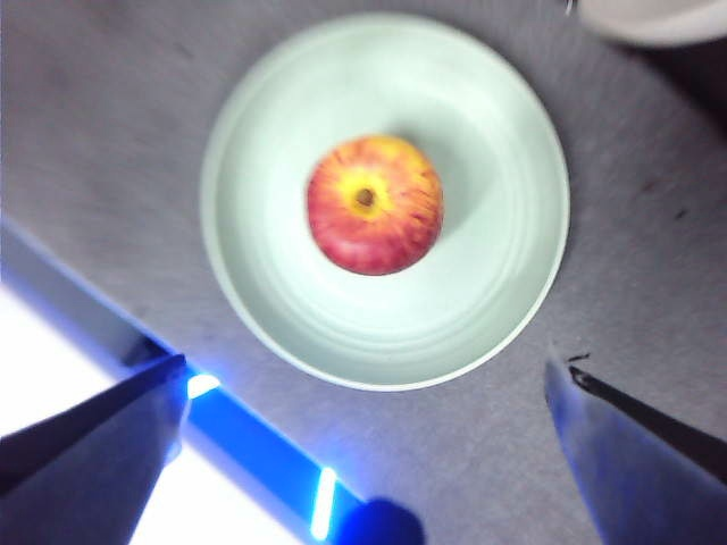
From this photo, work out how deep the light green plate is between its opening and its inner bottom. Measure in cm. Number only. 2.2
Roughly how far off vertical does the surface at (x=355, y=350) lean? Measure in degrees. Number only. 60
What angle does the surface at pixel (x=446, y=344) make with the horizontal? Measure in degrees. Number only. 37
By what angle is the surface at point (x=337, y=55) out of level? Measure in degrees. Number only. 40
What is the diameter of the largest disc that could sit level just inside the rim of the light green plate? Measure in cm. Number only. 19.2
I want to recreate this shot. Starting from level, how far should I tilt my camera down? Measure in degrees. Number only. 82
